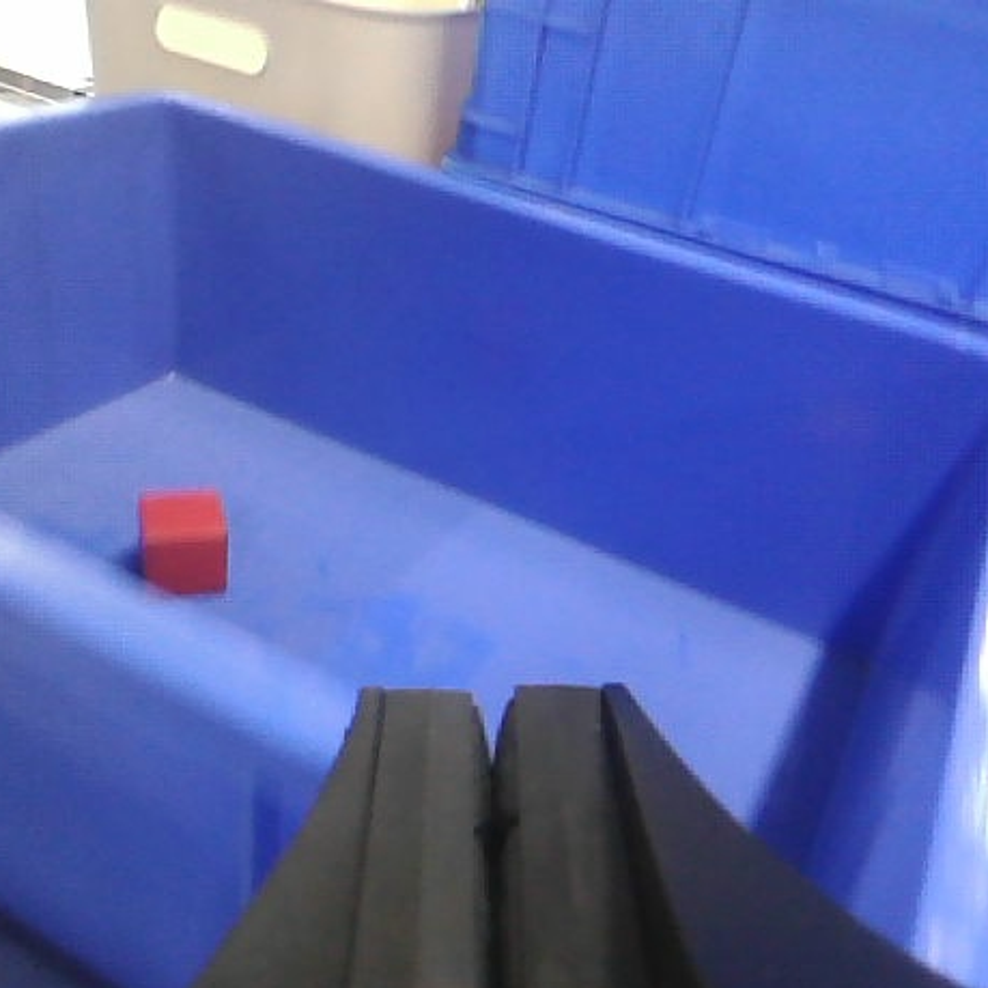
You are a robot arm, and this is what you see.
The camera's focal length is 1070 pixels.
### How wide is the red cube seen at (x=181, y=521) where the fingers would close on it? Use m. Leave out the unit.
0.036

### Which sits in front relative to the camera, the blue bin seen at (x=474, y=418) or the red cube seen at (x=181, y=521)?
red cube

